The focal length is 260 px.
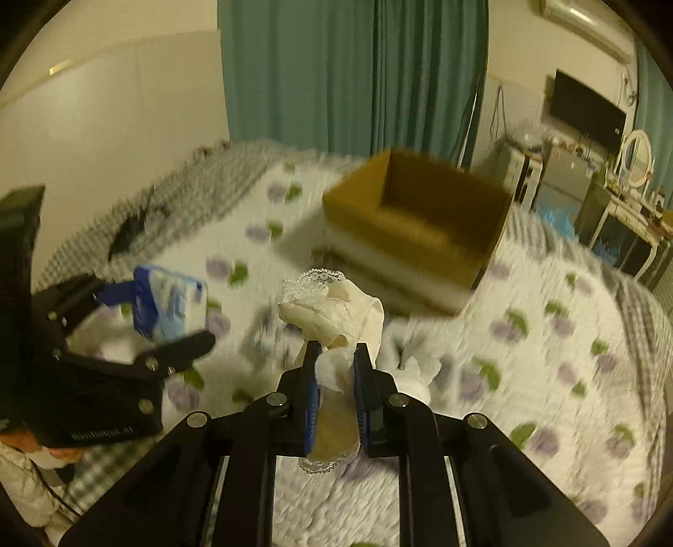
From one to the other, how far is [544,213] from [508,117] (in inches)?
33.36

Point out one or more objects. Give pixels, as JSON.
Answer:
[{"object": "cream lace-trimmed cloth", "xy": [332, 307]}]

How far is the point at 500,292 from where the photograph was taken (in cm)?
33.0

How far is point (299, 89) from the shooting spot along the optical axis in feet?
3.541

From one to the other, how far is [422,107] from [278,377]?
227.5 cm

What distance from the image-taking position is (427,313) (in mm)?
325

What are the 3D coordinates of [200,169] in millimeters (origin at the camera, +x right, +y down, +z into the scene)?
(-409, -340, 655)

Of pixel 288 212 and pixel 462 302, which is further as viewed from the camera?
pixel 288 212

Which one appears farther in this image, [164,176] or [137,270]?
[164,176]

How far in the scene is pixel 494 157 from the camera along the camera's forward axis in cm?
164.0

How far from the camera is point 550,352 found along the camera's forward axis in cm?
25.3

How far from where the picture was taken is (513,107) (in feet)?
4.236

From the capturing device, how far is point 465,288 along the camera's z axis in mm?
262

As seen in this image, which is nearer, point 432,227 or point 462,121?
point 432,227

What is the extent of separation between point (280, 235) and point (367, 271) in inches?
6.51

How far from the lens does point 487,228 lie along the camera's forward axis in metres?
0.366

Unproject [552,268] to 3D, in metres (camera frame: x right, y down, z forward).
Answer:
(0.386, -0.024, 0.342)

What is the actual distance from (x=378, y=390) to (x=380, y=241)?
0.226 m
